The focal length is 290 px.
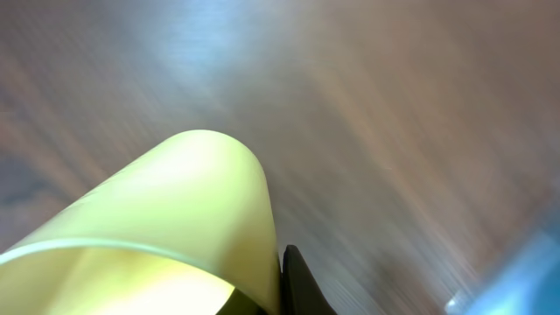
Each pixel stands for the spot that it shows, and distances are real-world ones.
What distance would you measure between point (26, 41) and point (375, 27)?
276mm

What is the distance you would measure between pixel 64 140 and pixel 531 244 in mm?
444

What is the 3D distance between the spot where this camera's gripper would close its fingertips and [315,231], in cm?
17.0

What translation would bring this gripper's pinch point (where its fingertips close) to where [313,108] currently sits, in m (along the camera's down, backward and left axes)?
(-0.076, -0.148, -0.029)

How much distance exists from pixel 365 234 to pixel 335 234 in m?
0.029

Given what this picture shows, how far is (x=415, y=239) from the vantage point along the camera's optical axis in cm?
27.0

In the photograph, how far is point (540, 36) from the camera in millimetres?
255

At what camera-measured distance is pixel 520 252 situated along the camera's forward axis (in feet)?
0.930

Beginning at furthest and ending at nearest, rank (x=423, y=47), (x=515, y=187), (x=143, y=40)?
1. (x=515, y=187)
2. (x=423, y=47)
3. (x=143, y=40)

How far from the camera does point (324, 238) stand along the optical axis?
26.1cm

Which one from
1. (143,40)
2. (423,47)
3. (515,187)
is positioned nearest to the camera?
(143,40)

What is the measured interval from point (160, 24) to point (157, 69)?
3.4 centimetres

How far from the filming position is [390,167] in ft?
0.846

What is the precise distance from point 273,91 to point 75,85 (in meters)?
0.157

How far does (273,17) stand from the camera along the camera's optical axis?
0.230 m

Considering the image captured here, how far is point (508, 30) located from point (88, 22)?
354mm

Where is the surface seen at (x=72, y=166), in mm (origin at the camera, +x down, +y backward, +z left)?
(7, -231, 172)

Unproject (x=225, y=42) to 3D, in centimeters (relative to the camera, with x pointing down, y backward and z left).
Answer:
(-9.4, -22.9, 4.5)

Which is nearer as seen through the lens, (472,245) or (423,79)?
(423,79)

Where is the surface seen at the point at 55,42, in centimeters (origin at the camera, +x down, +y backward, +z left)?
(-9.0, -21.7, 17.4)

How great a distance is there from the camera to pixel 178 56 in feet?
0.745

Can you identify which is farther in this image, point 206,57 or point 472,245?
point 472,245

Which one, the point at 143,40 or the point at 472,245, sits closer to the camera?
the point at 143,40

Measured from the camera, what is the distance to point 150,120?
0.232 meters

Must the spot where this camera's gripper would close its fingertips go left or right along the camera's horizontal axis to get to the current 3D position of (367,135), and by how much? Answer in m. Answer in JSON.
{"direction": "right", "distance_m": 0.077}

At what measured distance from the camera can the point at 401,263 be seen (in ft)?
0.894

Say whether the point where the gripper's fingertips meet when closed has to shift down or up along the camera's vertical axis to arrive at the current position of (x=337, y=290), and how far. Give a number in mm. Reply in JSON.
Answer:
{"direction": "down", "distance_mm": 92}
